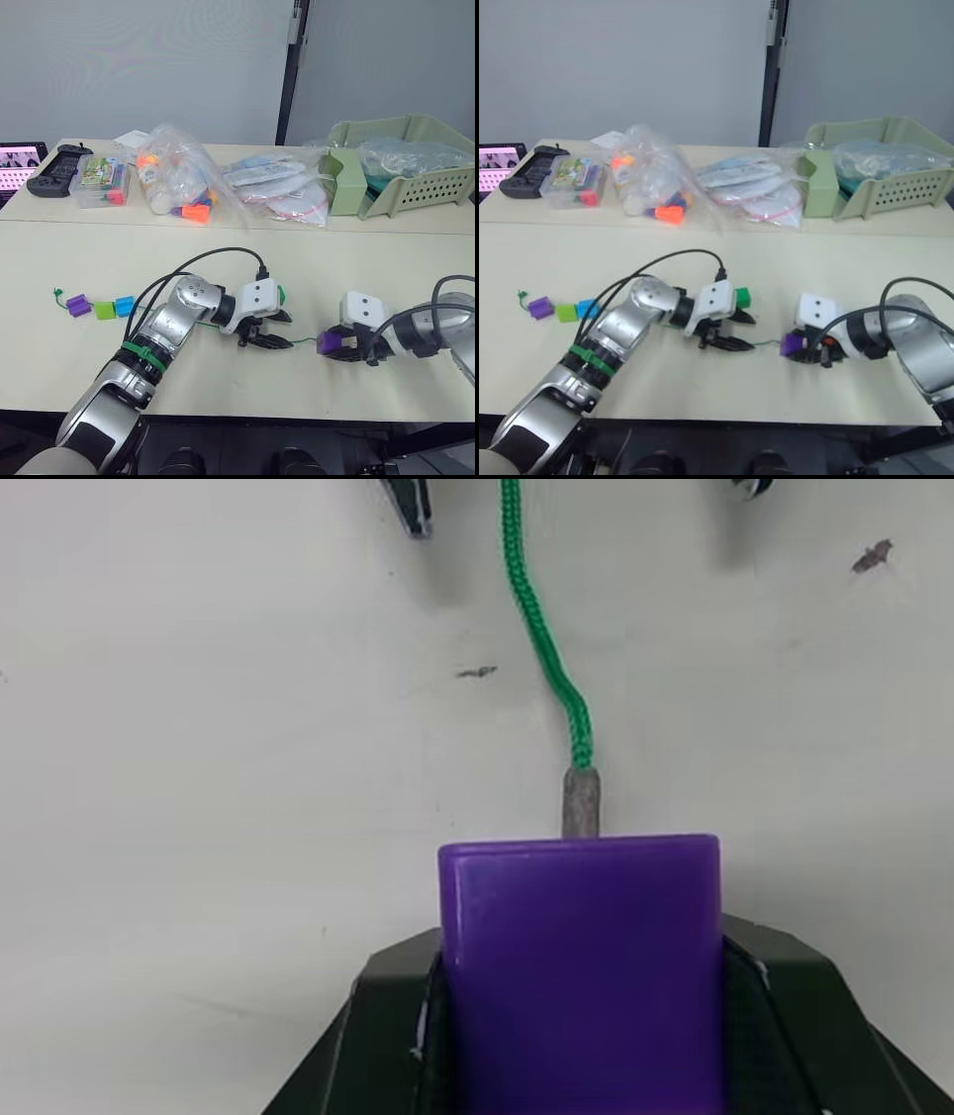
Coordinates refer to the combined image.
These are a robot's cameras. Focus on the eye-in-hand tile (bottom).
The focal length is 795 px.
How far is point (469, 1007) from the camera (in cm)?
8.0
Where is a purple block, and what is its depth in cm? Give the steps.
Position in the image: (586, 980)
Opposite edges: (450, 985), (721, 975)
Span in pixels = sqrt((721 - 450)**2 + (985 - 975)**2) = 271 px
Actual span ~ 2.7 cm
Depth = focal length * actual span / span in pixels = 795 * 2.7 / 271 = 7.9 cm
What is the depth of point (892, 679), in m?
0.11
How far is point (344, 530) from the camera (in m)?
0.12
